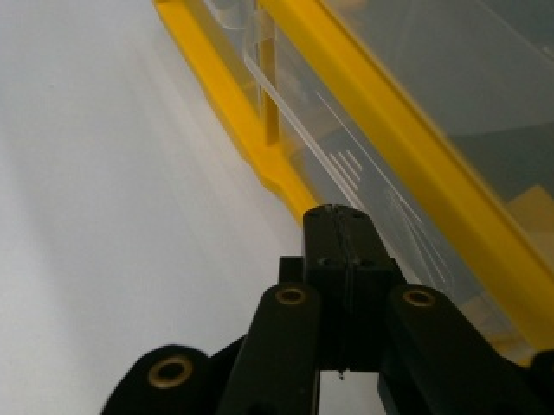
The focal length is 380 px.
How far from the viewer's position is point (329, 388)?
6.69 inches

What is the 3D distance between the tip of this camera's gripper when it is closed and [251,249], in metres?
0.09

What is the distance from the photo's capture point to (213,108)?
0.22m

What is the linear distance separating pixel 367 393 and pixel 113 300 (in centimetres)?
12.9

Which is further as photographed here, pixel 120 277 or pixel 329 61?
pixel 120 277

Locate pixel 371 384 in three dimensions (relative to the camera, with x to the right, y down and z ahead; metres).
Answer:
(0.043, 0.081, 0.170)

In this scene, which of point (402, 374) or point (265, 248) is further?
point (265, 248)

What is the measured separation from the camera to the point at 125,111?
23.5cm

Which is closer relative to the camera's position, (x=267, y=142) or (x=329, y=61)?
(x=329, y=61)

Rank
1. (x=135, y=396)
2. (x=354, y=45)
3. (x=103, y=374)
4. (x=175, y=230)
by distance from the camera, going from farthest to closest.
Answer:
(x=175, y=230) → (x=103, y=374) → (x=354, y=45) → (x=135, y=396)

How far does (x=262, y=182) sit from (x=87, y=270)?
0.325ft

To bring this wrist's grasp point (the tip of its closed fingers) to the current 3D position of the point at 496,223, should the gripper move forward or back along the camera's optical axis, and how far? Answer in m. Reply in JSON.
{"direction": "back", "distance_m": 0.039}

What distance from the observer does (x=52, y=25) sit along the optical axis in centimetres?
26.5

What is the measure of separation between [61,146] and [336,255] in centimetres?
20.3

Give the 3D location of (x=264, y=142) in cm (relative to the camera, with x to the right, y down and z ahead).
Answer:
(-0.6, -3.4, 19.5)

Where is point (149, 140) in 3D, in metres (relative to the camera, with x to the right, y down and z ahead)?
(-0.075, -0.039, 0.226)

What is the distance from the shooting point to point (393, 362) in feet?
0.24

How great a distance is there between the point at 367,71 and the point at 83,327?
0.565 ft

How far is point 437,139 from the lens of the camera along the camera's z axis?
0.08 m

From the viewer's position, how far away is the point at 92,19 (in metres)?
0.27

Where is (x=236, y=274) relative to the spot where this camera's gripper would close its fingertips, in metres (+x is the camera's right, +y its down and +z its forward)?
(-0.035, 0.027, 0.080)

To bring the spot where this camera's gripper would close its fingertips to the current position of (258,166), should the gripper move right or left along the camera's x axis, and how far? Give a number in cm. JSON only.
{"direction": "left", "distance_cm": 2.3}

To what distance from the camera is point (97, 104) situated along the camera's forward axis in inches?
9.34

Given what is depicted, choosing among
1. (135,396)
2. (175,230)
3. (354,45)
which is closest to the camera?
(135,396)

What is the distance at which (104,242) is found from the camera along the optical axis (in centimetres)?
20.0

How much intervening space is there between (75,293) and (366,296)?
0.537 ft

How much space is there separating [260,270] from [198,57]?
0.420ft
